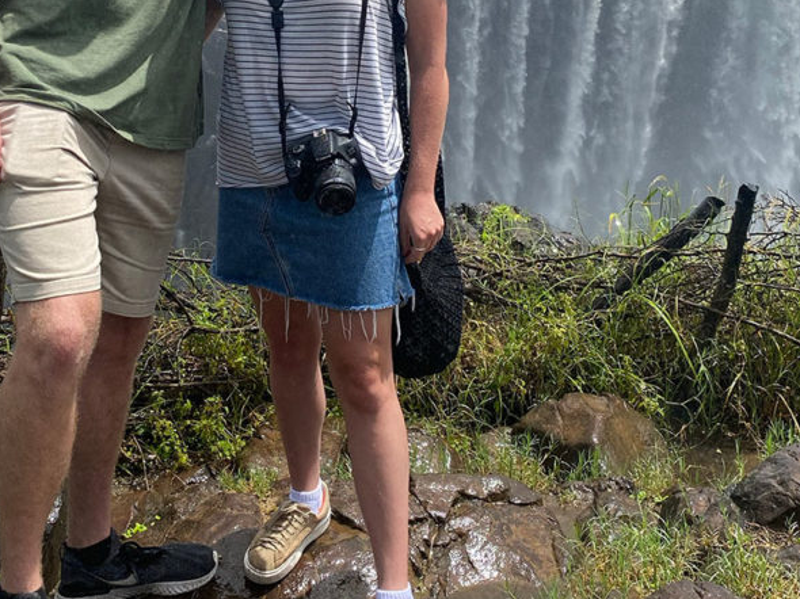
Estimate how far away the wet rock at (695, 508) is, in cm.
265.8
